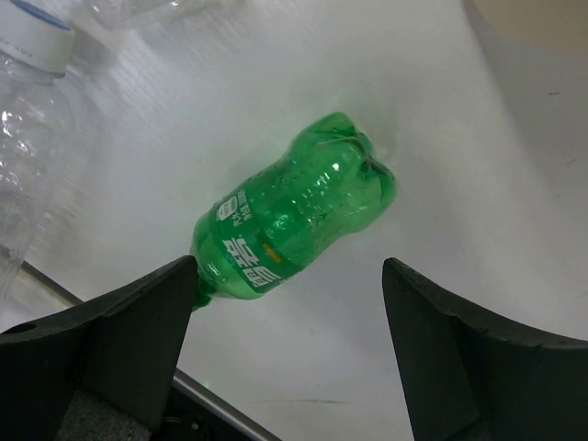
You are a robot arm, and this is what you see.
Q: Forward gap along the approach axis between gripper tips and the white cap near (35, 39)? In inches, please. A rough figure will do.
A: 3 in in the pointing direction.
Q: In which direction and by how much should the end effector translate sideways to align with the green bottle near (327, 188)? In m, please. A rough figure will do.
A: Estimate: 0.02 m to the right.
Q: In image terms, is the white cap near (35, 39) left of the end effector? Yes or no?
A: Yes.
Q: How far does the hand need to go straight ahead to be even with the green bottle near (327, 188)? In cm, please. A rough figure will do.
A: Close to 4 cm.
